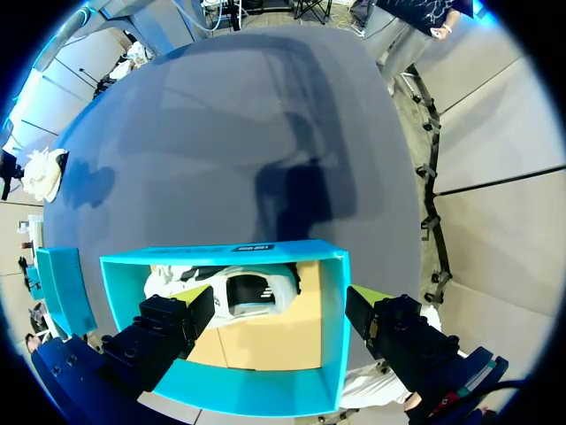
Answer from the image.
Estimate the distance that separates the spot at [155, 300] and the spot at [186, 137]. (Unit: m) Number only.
0.376
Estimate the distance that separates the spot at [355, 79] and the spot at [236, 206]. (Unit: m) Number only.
0.417
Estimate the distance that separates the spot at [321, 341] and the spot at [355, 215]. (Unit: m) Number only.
0.261
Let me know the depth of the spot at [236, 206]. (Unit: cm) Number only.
33.4
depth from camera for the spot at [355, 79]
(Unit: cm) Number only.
34.3
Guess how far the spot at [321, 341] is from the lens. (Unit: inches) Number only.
12.3
